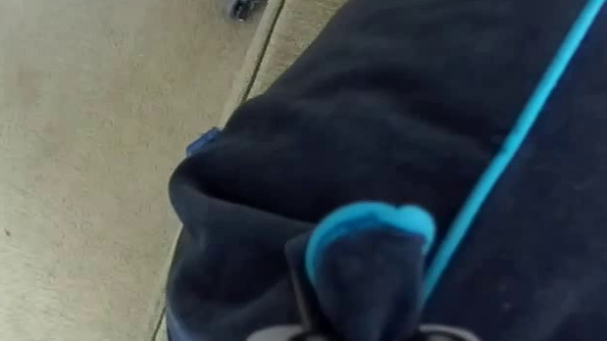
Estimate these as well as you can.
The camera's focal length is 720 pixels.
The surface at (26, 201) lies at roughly 124.8 cm from the camera.
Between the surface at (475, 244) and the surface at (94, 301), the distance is 113.6 cm.
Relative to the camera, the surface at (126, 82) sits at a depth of 120.5 cm.
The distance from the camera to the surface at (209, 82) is 117.1 cm.
